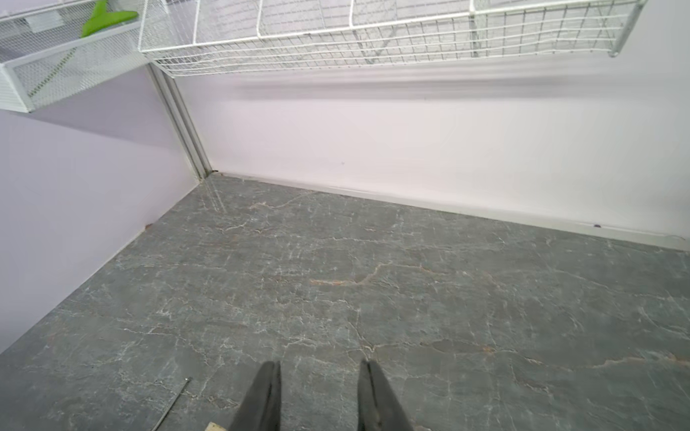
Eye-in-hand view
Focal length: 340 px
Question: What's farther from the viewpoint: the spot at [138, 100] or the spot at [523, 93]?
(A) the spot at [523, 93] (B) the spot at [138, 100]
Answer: B

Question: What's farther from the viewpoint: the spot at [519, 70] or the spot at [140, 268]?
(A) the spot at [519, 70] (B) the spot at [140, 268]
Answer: B

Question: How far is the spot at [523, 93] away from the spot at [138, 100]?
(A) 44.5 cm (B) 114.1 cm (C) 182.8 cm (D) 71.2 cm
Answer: D

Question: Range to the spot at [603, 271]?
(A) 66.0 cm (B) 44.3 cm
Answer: B

